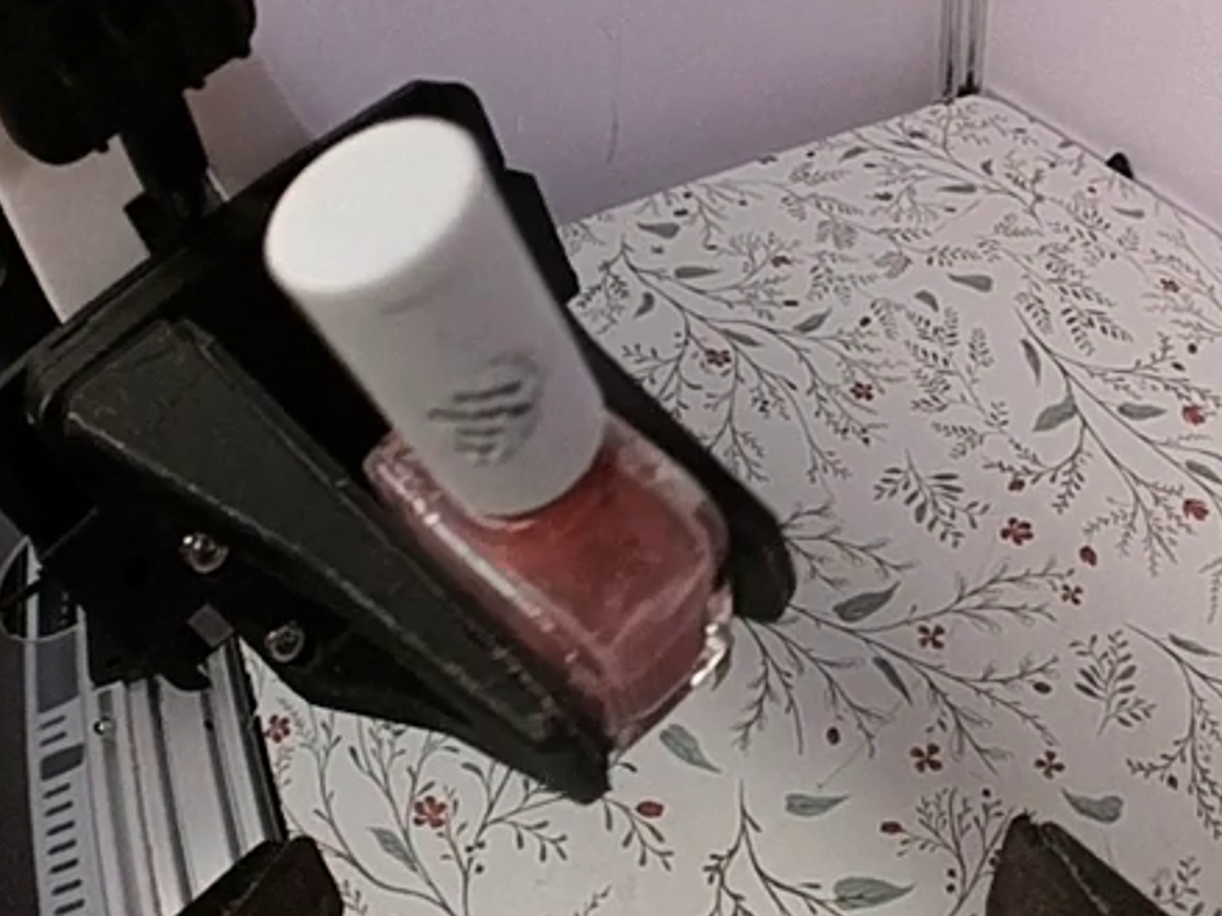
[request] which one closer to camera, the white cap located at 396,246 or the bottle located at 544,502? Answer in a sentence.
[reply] Of the white cap located at 396,246 and the bottle located at 544,502, the shallower in depth is the white cap.
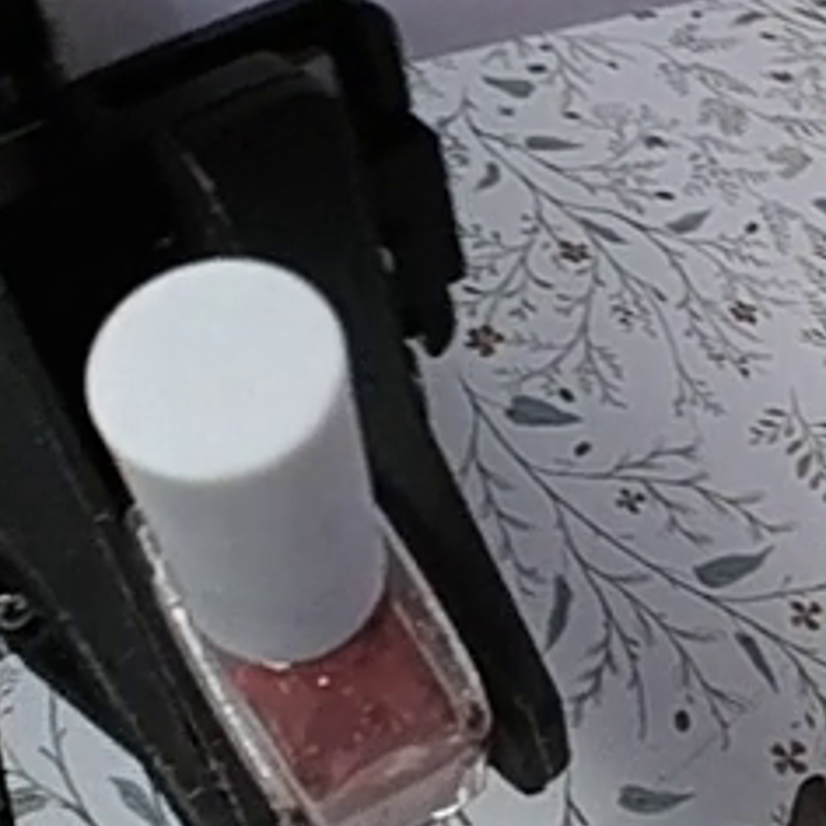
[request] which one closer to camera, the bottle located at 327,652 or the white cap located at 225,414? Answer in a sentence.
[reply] Of the bottle located at 327,652 and the white cap located at 225,414, the shallower in depth is the white cap.
